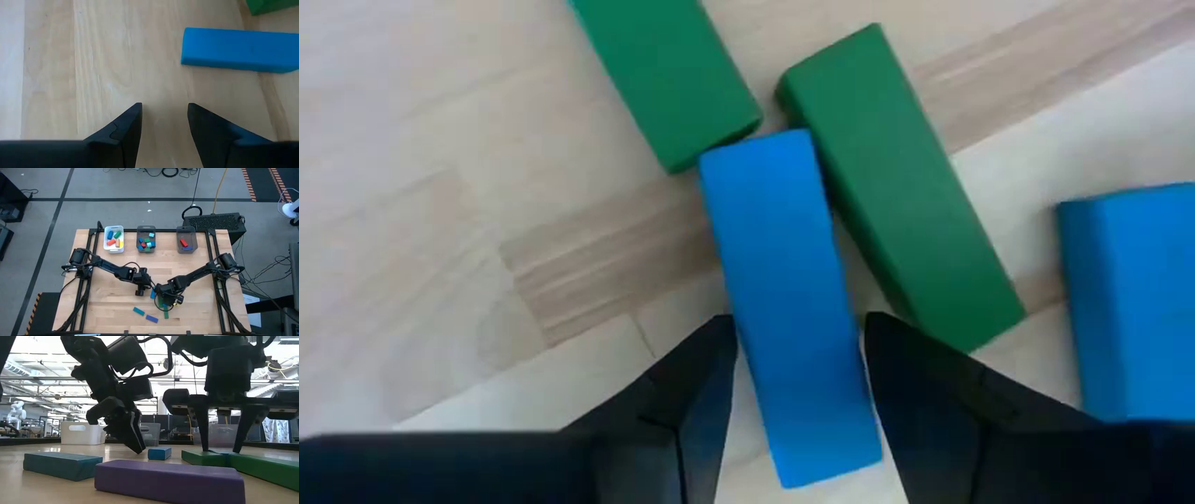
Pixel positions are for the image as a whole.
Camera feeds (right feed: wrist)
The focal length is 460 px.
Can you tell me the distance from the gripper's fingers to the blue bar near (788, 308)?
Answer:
1.8 cm
